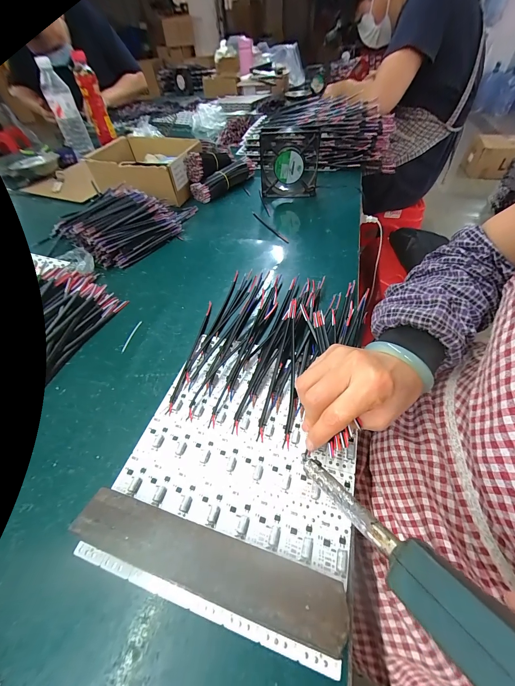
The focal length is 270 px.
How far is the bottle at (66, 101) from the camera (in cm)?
84.9
